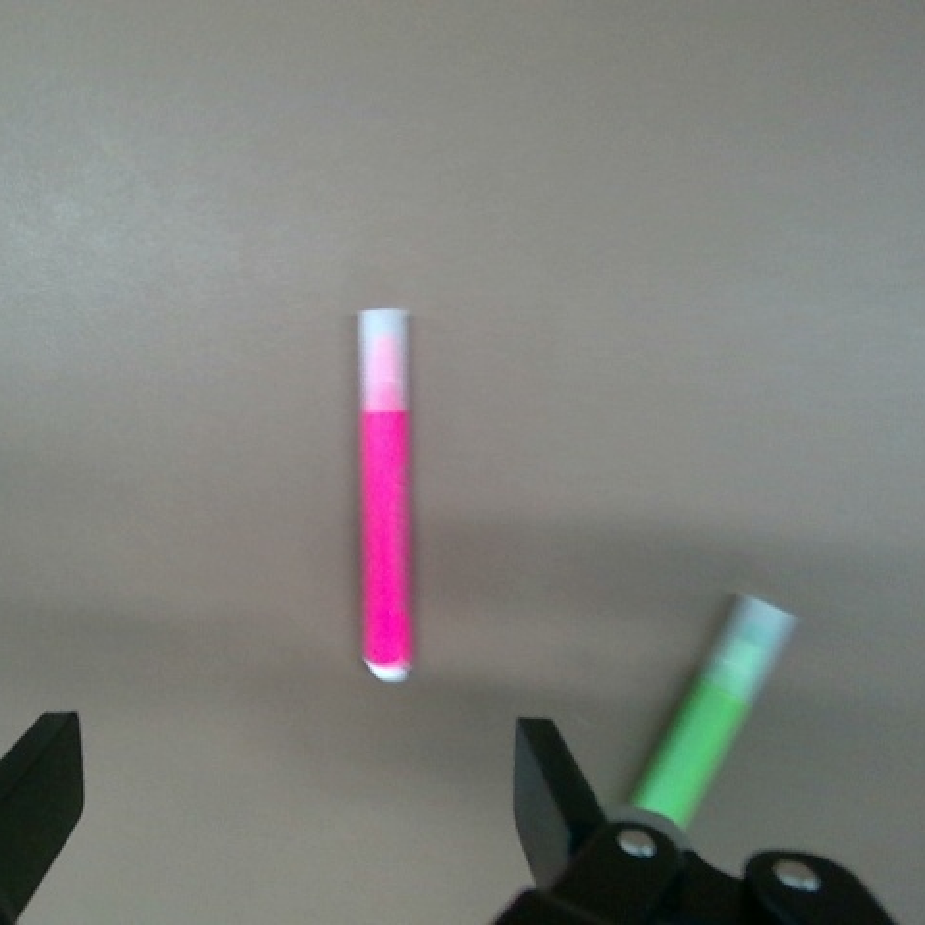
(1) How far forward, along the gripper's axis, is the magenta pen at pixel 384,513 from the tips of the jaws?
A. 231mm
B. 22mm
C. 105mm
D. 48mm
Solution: C
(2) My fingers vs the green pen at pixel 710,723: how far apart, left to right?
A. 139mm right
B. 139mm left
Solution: A
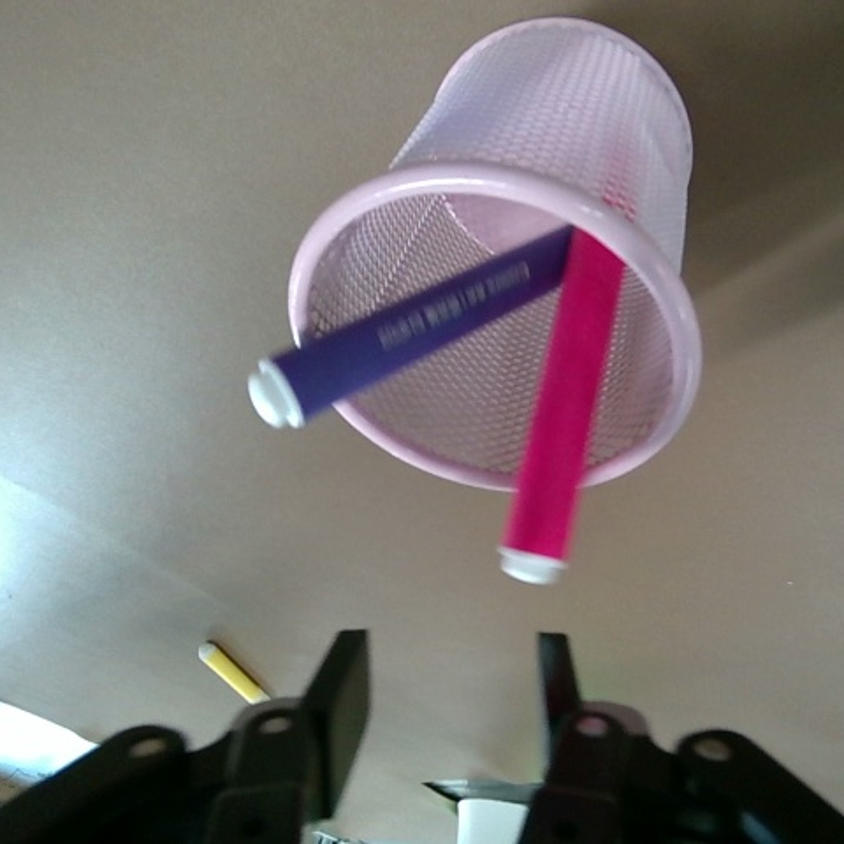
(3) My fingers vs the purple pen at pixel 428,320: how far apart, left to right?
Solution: 5mm left
